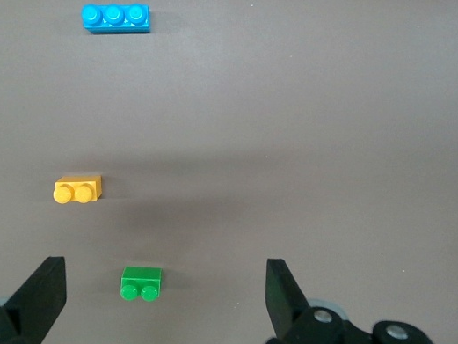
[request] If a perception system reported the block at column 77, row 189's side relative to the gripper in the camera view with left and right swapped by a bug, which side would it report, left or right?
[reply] right
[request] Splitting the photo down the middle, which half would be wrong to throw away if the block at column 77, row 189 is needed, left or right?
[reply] left
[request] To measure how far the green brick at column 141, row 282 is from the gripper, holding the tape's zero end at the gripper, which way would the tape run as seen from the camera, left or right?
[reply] left
